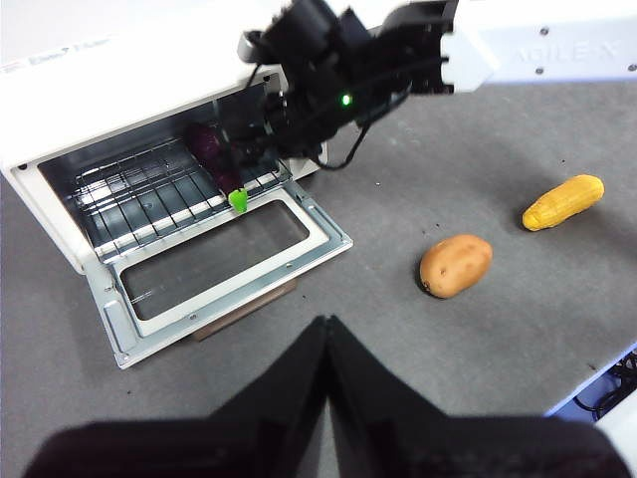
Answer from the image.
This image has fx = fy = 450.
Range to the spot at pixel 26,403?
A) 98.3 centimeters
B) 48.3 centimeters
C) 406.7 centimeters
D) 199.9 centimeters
B) 48.3 centimeters
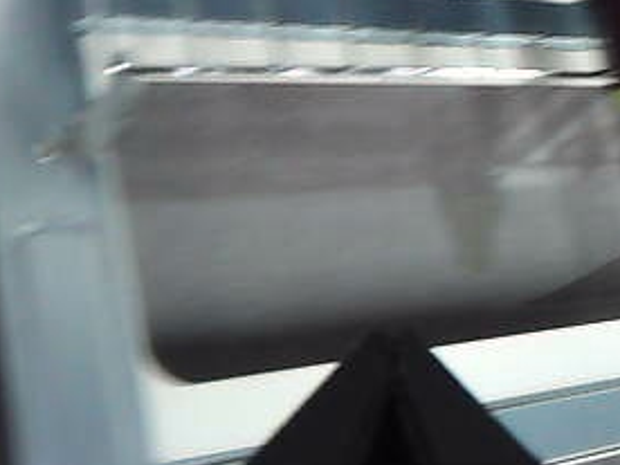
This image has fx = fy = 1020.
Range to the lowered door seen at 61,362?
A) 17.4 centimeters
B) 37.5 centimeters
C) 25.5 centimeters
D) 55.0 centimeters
C) 25.5 centimeters
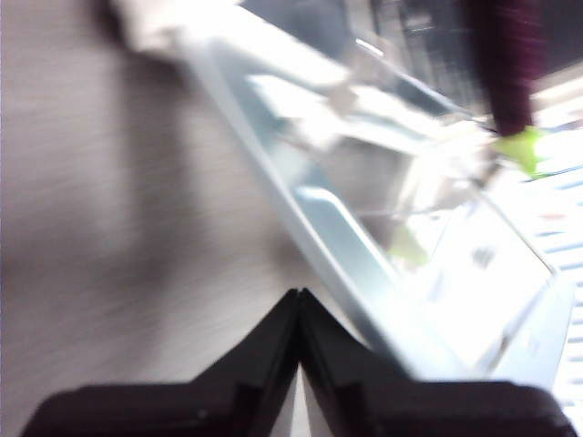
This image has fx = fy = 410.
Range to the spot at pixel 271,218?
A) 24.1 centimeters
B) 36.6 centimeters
A) 24.1 centimeters
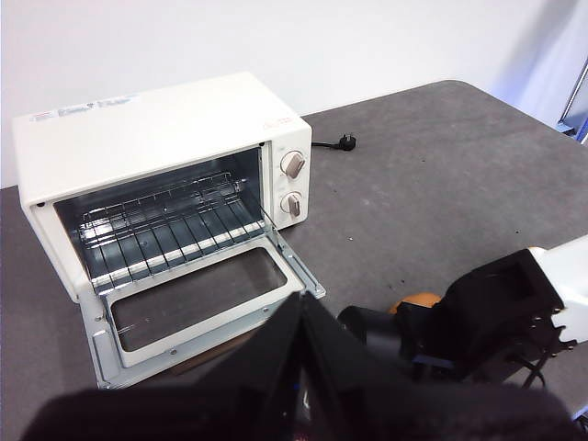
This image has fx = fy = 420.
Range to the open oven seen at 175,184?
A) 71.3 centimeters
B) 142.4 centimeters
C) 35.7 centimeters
A) 71.3 centimeters
